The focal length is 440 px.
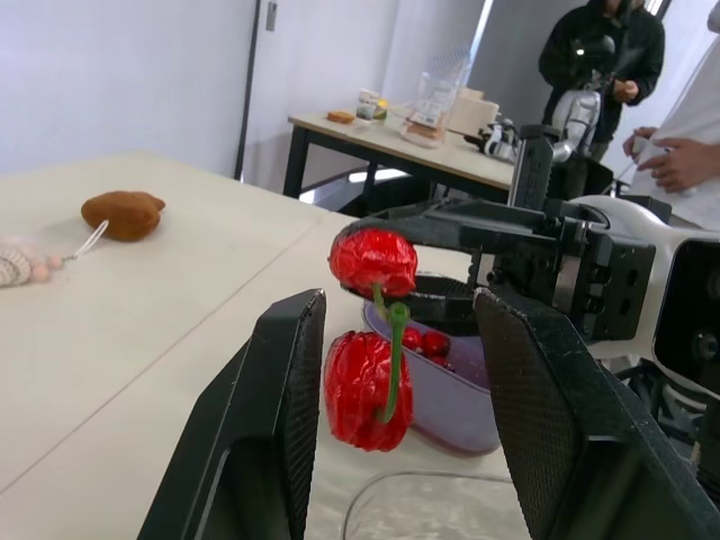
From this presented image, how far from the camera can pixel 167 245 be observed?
1.720 feet

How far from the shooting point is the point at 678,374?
138 millimetres

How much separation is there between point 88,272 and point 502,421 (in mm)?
467

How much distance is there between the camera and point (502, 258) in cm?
16.0

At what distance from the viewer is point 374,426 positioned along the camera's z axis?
10.9 centimetres

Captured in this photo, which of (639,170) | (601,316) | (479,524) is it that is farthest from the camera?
(639,170)

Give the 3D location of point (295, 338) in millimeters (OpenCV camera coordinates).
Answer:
(-11, 11, 71)

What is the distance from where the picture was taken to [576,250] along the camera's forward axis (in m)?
0.145

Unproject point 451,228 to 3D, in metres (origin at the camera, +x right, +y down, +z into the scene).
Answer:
(0.025, -0.011, 0.125)

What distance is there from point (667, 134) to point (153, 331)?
108.7 cm

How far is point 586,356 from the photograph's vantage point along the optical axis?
6.6cm

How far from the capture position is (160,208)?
0.574 meters

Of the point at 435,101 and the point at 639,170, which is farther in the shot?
the point at 435,101

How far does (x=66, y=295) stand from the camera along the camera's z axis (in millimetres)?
404

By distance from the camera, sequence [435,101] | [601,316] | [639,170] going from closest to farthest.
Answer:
[601,316] < [639,170] < [435,101]

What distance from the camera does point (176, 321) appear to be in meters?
0.408

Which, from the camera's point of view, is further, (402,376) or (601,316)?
(601,316)

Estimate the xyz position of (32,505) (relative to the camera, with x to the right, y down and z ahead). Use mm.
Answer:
(-183, 132, 243)

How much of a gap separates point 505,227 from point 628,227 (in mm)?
52

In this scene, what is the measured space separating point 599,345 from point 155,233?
0.520m

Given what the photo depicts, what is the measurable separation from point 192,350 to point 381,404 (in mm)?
314

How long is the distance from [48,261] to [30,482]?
0.250 metres

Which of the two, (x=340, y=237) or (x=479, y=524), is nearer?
(x=340, y=237)
